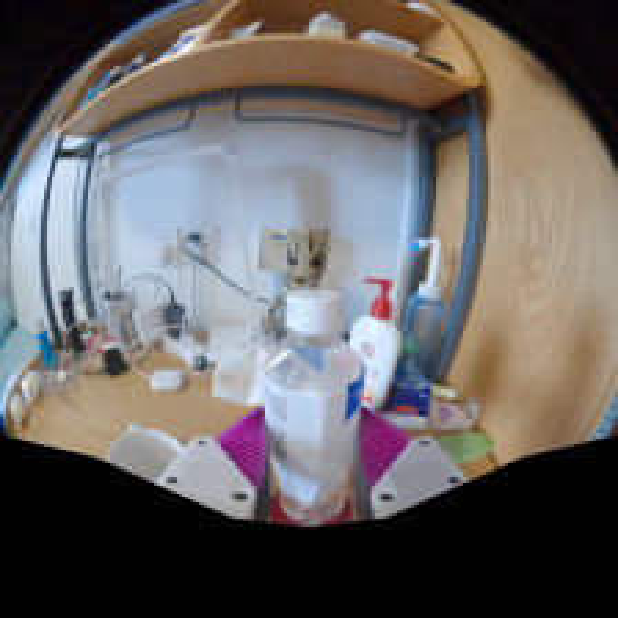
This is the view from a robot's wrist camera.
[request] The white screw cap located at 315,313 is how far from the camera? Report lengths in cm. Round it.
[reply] I'd estimate 10 cm.
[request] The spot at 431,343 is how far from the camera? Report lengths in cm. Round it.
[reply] I'd estimate 40 cm.
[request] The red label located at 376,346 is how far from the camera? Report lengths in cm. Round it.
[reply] I'd estimate 33 cm.
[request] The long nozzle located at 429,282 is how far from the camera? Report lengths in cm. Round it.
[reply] I'd estimate 39 cm.
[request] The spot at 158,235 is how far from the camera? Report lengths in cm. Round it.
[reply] I'd estimate 49 cm.
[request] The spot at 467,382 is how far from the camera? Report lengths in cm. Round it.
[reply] I'd estimate 35 cm.
